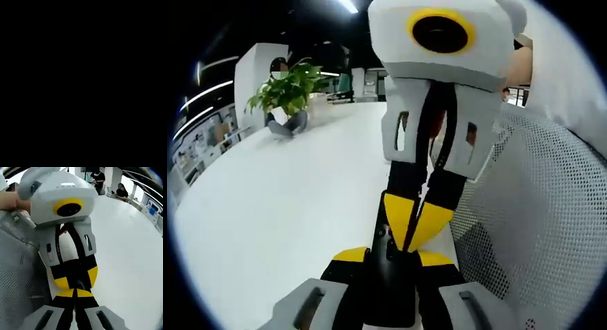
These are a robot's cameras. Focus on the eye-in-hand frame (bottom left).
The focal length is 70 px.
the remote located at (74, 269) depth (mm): 136
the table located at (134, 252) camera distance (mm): 210
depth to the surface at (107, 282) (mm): 146
